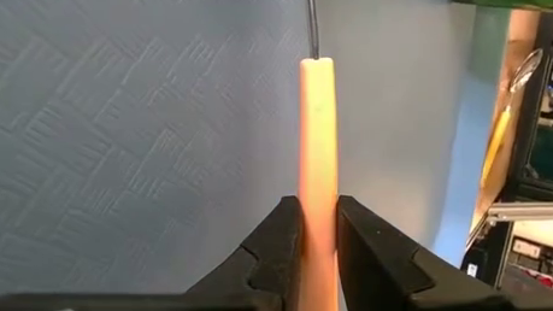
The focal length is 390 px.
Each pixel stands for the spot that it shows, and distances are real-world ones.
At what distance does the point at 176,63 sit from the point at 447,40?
0.645 feet

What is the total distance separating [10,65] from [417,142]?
212 millimetres

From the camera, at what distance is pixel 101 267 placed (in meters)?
0.091

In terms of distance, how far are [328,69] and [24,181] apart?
0.235 feet

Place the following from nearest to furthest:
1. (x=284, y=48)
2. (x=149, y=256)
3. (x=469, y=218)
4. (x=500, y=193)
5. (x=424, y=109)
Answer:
1. (x=149, y=256)
2. (x=284, y=48)
3. (x=424, y=109)
4. (x=469, y=218)
5. (x=500, y=193)

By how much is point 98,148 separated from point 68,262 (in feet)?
0.083

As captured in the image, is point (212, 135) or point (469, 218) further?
point (469, 218)

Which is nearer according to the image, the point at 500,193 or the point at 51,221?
the point at 51,221

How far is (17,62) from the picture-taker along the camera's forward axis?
6.9 cm

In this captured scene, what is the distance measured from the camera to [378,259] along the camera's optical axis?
0.231ft

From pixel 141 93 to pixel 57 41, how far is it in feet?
0.066

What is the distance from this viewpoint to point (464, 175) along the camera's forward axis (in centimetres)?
30.5

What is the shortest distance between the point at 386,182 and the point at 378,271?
0.482 ft

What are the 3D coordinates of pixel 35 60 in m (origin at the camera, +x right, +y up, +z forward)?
(-0.043, 0.017, 0.071)

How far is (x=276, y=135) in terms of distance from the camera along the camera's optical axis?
0.129 meters

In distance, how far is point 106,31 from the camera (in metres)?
0.079

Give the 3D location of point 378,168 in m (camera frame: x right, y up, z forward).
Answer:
(0.053, -0.006, 0.200)

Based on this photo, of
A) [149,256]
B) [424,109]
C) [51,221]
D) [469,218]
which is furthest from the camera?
[469,218]

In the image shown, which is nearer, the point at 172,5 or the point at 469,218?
the point at 172,5

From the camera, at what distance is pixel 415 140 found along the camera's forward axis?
0.231m

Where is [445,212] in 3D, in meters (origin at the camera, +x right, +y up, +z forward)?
(0.138, -0.047, 0.316)

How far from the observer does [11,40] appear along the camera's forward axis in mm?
67

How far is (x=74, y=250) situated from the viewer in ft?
0.280
